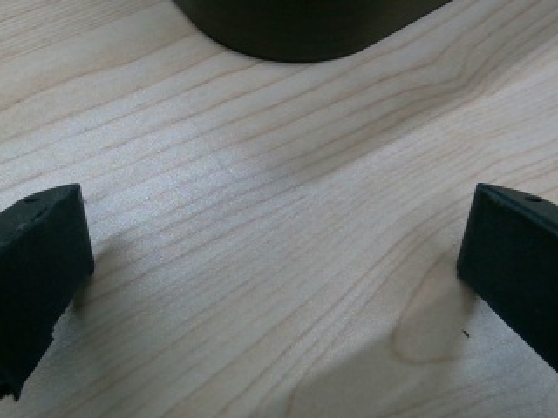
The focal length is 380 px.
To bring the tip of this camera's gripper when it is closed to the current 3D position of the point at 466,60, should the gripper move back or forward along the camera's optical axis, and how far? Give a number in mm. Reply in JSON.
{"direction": "forward", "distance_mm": 19}

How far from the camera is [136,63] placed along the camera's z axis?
11.9 centimetres

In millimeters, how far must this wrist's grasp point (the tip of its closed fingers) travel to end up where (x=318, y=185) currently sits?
14

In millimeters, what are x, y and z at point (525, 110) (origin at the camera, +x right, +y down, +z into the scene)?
(77, -31, 125)

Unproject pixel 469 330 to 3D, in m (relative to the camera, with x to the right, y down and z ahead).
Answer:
(0.047, 0.030, 0.097)

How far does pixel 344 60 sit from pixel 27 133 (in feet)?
0.333

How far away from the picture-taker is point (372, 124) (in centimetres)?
11.8

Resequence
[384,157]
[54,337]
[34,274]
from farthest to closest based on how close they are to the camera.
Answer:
[384,157], [54,337], [34,274]

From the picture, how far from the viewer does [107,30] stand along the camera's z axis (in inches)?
4.83

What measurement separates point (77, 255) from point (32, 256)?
0.015 metres

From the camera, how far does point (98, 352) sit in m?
0.086

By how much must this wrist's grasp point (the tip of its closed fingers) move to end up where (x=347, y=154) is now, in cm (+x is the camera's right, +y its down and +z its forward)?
(1.9, -1.8, 0.1)

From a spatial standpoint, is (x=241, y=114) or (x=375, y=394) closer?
(x=375, y=394)

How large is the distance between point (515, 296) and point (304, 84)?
0.082 m

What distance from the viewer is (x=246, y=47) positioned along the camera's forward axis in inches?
4.73

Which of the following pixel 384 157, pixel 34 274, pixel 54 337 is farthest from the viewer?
pixel 384 157

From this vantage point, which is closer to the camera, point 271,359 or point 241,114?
point 271,359

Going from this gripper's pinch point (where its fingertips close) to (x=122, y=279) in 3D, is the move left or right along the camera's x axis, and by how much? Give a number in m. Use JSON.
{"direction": "left", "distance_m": 0.041}

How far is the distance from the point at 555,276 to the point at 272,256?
0.190 feet

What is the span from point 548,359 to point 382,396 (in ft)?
0.115

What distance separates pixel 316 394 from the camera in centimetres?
8.8

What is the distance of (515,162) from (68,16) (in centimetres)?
15.1

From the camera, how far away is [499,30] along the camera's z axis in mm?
137

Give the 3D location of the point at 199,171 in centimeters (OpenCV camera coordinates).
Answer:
(-2.3, -1.1, 10.7)

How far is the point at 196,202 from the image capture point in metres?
0.103

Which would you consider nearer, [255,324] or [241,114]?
[255,324]

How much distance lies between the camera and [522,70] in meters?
0.131
